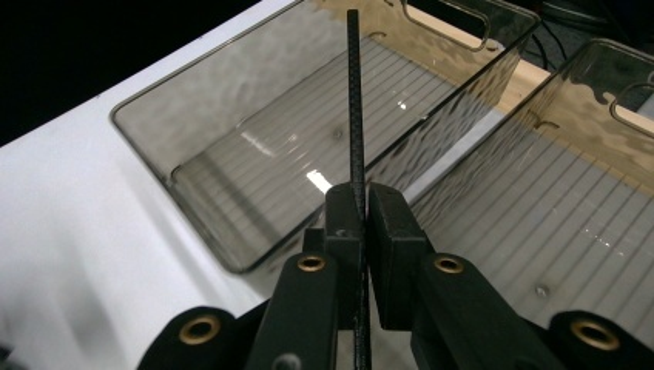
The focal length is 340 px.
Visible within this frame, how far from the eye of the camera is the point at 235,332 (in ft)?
0.18

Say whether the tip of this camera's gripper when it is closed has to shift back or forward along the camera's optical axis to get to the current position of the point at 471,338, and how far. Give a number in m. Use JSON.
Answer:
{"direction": "back", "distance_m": 0.062}

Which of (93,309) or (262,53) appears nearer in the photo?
(93,309)

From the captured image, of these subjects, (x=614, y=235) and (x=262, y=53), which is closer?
(x=614, y=235)

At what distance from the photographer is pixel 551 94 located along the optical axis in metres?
0.23

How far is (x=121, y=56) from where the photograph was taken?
0.38 meters

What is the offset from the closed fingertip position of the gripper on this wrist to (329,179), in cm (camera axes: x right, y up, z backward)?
(-0.7, 1.1, -15.1)

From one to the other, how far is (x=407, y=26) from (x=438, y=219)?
19.4 centimetres

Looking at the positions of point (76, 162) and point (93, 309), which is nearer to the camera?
point (93, 309)

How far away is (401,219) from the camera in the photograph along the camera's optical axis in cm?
8.1

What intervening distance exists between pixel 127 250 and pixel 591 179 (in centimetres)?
34.7

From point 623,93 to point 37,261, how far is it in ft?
1.43

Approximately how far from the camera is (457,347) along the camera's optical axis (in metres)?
0.05

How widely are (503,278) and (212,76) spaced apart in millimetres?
250

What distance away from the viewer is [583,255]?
0.21 meters

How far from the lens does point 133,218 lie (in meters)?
0.27

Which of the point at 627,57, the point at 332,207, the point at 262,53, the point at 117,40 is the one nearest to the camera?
the point at 332,207

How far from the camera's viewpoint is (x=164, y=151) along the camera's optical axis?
0.872 ft

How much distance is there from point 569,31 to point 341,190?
167.1 centimetres

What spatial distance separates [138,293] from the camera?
0.23 meters

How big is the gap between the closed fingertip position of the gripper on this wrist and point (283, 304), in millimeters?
59

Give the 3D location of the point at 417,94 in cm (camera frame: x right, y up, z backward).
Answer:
(8.1, 8.1, -30.1)

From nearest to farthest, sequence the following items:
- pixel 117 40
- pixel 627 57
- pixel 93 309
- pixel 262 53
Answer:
pixel 627 57 < pixel 93 309 < pixel 262 53 < pixel 117 40

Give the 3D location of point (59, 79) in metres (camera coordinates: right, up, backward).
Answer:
(-0.287, 0.114, -0.357)

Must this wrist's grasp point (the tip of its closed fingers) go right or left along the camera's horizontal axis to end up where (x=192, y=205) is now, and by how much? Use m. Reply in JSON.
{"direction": "left", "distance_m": 0.110}

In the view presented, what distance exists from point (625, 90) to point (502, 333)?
253 mm

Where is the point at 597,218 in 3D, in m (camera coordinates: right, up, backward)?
(0.185, -0.023, -0.227)
